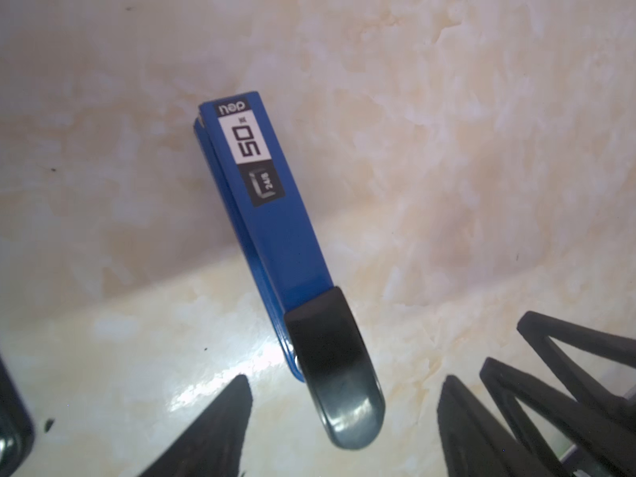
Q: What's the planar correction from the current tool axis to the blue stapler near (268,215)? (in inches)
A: That's 1.1in to the left and 1.9in up.
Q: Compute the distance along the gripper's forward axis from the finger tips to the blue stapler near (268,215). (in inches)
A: Roughly 1.3in.
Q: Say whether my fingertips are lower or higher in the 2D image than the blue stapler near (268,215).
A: The fingertips are lower in the 2D image.
